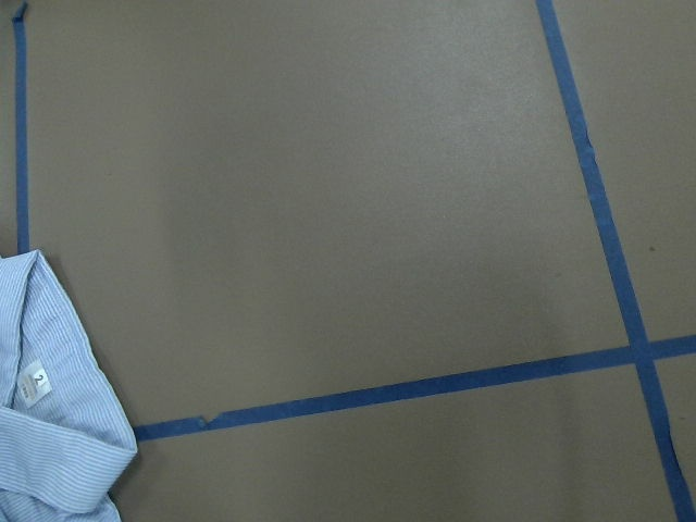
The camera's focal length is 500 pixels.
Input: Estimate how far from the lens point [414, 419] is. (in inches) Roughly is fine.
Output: ~12in.
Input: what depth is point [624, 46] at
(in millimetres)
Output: ~321mm.
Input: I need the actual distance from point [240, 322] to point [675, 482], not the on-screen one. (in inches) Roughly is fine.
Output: ~10in.
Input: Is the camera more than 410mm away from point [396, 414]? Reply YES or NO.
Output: NO.
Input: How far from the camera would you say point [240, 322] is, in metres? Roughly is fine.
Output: ~0.33m.
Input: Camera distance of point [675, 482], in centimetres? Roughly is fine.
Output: ~27cm.
